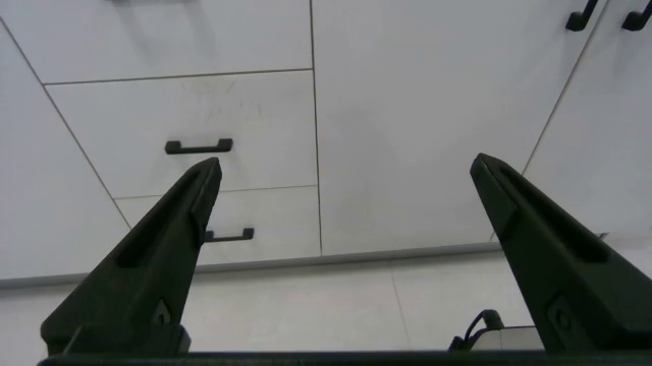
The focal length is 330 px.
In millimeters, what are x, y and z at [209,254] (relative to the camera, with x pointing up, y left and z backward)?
(-144, 248, -720)

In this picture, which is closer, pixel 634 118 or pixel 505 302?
pixel 634 118

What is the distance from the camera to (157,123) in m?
0.515

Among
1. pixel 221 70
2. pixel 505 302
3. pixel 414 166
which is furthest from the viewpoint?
pixel 505 302

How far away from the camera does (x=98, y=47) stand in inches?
17.30

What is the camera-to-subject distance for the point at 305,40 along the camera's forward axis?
1.454 ft

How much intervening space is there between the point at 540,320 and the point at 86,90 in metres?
0.585

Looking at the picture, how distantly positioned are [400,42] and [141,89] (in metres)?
0.373

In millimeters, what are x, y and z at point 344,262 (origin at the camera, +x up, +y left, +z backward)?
(-188, -51, -838)

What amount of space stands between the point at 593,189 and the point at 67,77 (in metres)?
0.936

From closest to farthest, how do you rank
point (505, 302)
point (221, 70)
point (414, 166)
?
point (221, 70) < point (414, 166) < point (505, 302)

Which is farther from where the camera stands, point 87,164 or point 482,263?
point 482,263

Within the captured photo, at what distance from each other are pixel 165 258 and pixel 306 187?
528 millimetres

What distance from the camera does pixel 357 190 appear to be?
62.3 centimetres

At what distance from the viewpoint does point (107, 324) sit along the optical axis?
0.064 m

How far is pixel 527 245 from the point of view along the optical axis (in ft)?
0.317

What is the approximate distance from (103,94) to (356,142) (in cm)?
38.4

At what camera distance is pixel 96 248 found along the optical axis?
2.295 ft

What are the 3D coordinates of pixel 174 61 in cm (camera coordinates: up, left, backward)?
(17.3, 20.4, -45.5)

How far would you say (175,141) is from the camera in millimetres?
534

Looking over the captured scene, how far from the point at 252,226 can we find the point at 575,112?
60.5 cm

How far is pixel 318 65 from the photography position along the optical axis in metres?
0.466
